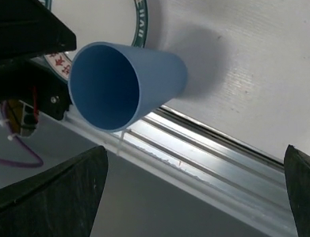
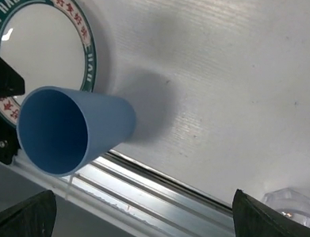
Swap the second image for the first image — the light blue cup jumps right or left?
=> right
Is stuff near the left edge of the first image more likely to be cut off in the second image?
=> yes
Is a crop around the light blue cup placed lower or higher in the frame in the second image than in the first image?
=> lower
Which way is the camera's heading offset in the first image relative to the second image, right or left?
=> left
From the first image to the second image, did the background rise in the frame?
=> no
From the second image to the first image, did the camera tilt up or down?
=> down
